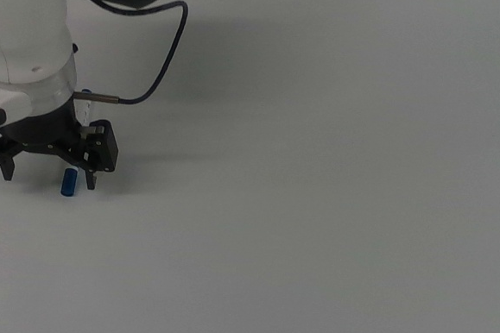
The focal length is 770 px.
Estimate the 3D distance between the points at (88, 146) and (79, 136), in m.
0.04
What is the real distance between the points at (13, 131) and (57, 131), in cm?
4.1
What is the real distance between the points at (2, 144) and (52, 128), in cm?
12.0
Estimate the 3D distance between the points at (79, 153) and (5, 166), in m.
0.09
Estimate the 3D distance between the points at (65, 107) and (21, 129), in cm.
4.7
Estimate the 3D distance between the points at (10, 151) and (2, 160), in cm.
3.1
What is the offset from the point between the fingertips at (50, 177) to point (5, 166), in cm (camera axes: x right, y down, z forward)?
-4.2, -1.1, -3.0
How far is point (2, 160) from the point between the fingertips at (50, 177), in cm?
6.3
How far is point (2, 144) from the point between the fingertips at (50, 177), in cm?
6.7
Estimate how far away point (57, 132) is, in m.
0.74
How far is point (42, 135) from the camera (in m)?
0.73
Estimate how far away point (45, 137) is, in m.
0.74
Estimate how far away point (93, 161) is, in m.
0.82
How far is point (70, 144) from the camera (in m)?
0.78
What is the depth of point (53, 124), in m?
0.73
